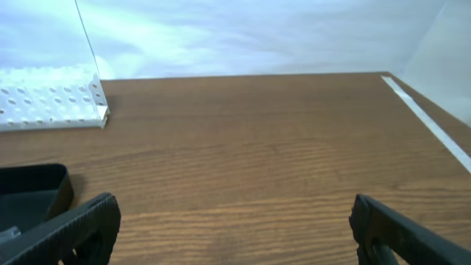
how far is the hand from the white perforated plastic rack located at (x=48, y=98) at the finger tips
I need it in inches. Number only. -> 16.6
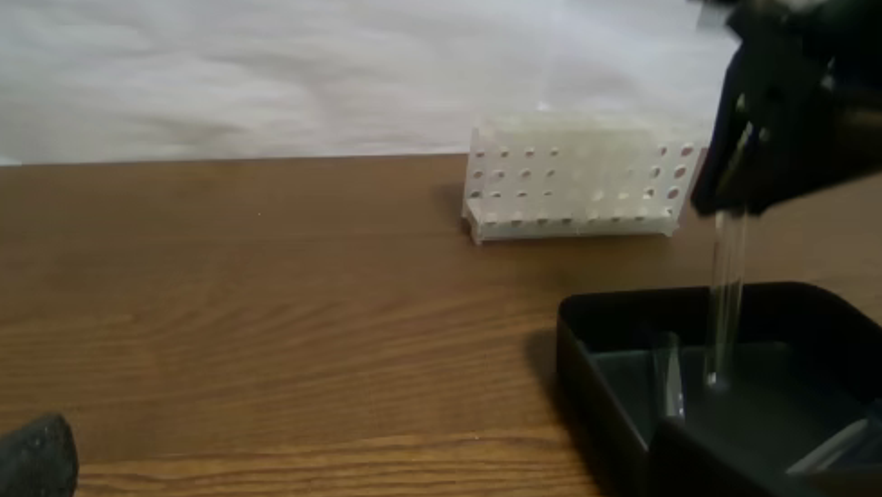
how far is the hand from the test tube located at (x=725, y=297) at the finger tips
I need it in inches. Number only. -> 13.5
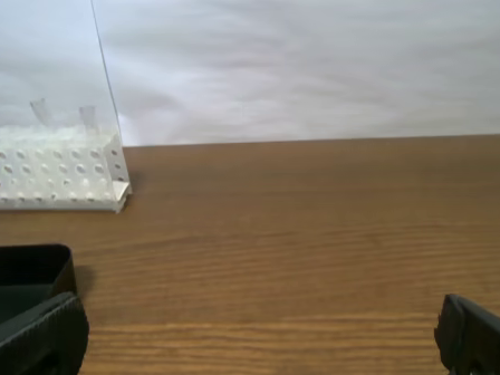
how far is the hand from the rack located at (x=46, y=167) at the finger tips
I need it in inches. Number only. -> 16.7
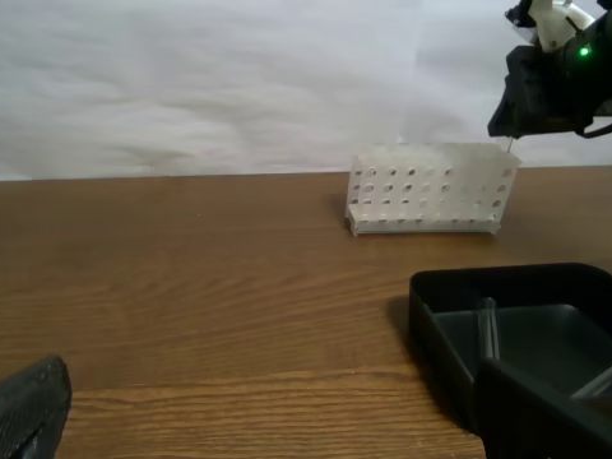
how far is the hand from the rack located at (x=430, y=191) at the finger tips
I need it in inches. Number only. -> 16.4
